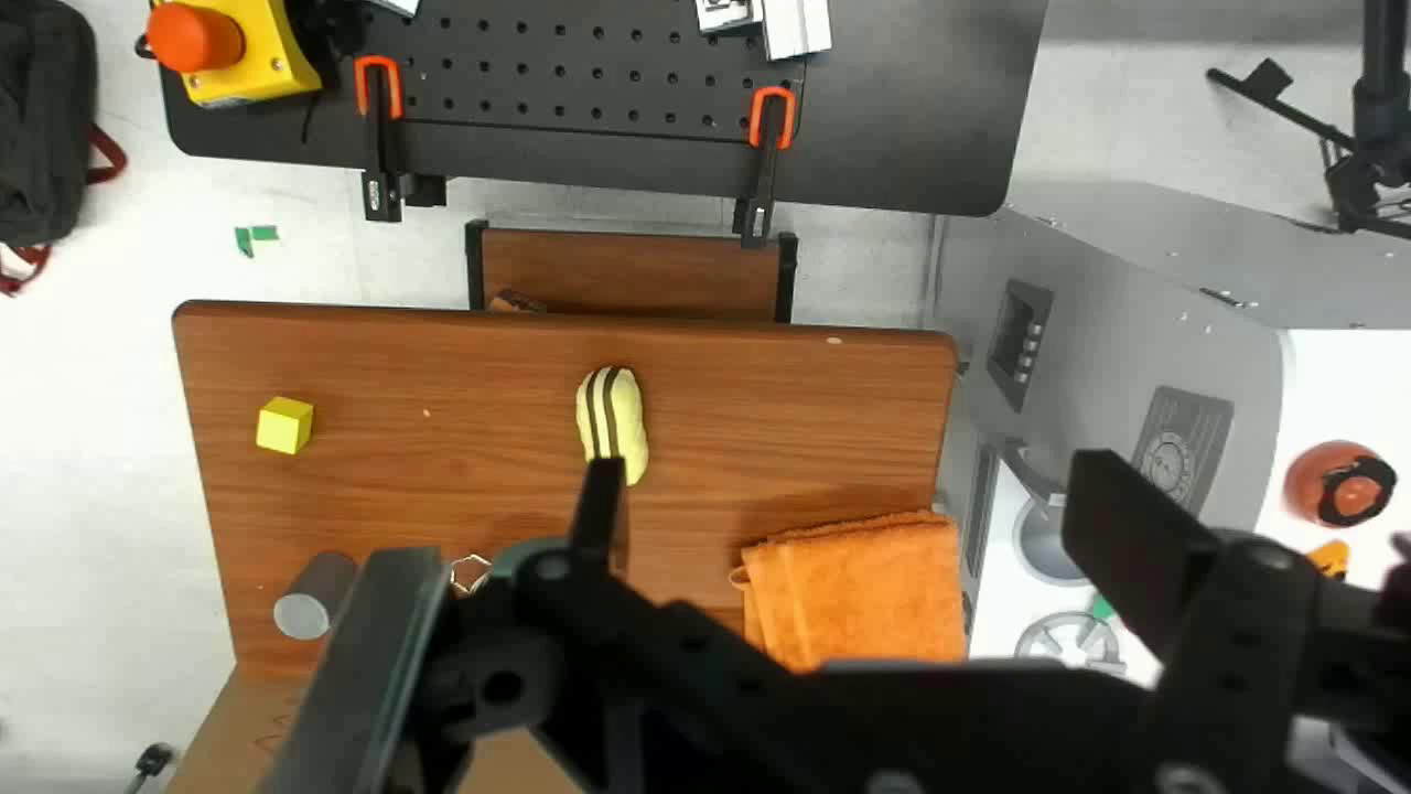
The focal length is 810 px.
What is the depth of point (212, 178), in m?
1.281
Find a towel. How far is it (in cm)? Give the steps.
Pixel: (861, 590)
Opposite edges: (743, 603), (961, 584)
Apparent size = √((961 − 743)² + (603 − 584)²) = 219 px
True size ≈ 18.2 cm
Depth = focal length × true size ÷ apparent size = 810 × 18.2 ÷ 219 = 67.3 cm
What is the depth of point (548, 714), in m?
0.115
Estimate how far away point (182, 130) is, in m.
0.573
